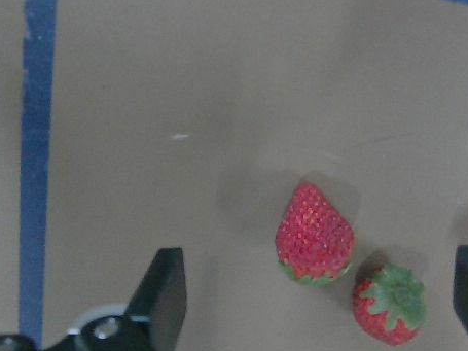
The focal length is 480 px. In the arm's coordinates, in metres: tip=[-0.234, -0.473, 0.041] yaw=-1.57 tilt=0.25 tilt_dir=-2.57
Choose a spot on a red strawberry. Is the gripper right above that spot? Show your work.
Red strawberry: at (313, 237)
Where the gripper would land: (307, 224)
Error right in the picture: about 0.002 m
Error up in the picture: about -0.004 m
Picture right, in the arm's axes = (cos(yaw), sin(yaw)) = (cos(-1.57), sin(-1.57)) = (0.001, -1.000)
Picture up, in the arm's axes = (-sin(yaw), cos(yaw)) = (1.000, 0.001)
Move = error right * picture right + error up * picture up = 0.002 * (0.001, -1.000) + (-0.004) * (1.000, 0.001) = (-0.004, -0.002) m
Target = tip + move = (-0.234, -0.473) + (-0.004, -0.002) = (-0.238, -0.475) m
Length of the move = sqrt((-0.004)^2 + (-0.002)^2) = 0.004 m
Lined up (within 0.02 m)? 0.004 < 0.02, so yes
